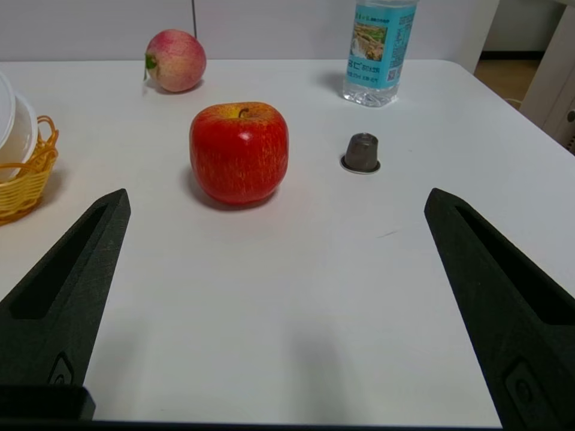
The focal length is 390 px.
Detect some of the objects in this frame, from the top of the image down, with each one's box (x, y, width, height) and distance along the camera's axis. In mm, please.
clear plastic water bottle: [343, 0, 76, 107]; 415 mm
pink pomegranate: [146, 29, 61, 63]; 470 mm
red apple: [190, 102, 98, 103]; 276 mm

